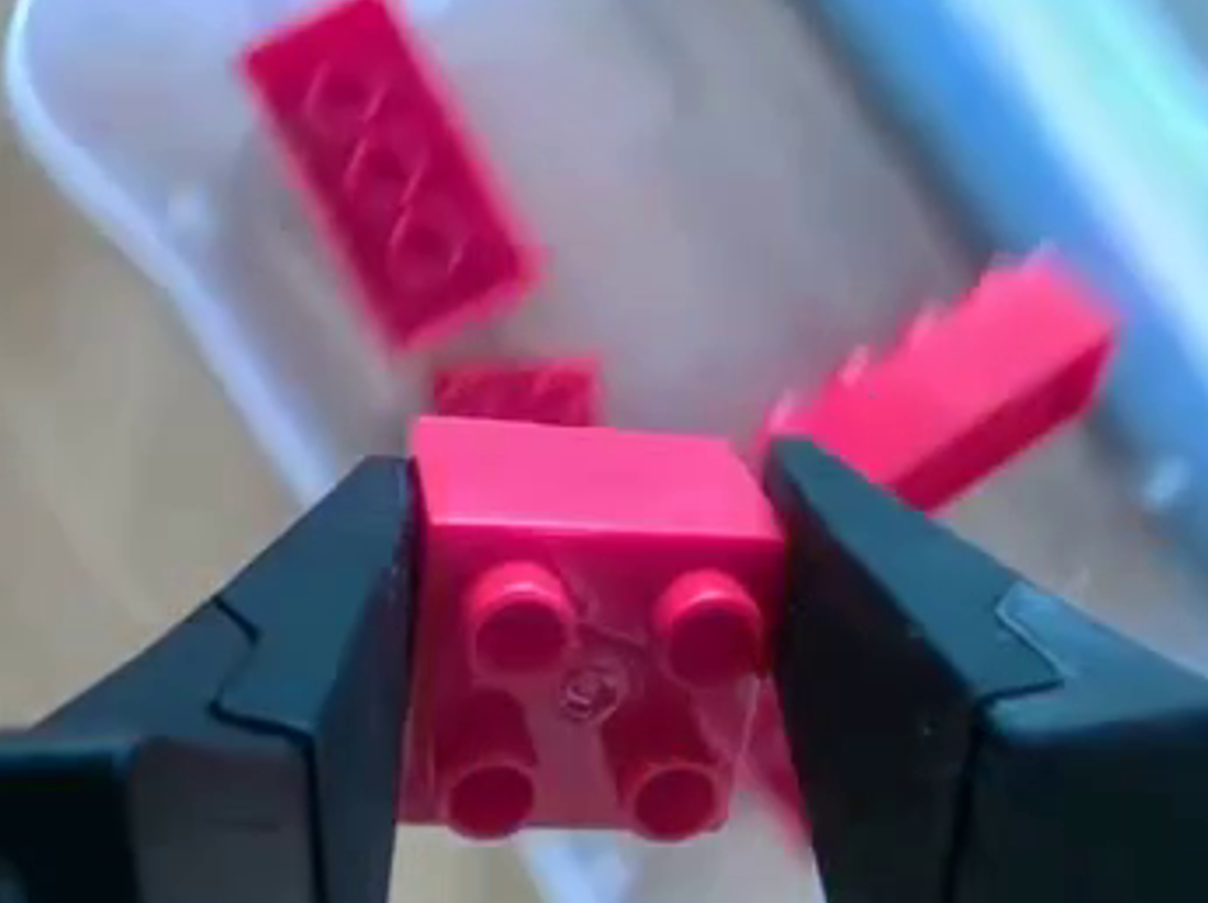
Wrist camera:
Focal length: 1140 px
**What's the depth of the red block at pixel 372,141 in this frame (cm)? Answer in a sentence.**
The red block at pixel 372,141 lies at roughly 20.6 centimeters from the camera.

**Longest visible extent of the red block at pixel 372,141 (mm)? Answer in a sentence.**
The longest visible dimension of the red block at pixel 372,141 is 63 millimeters.

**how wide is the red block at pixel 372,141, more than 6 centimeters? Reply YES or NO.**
NO

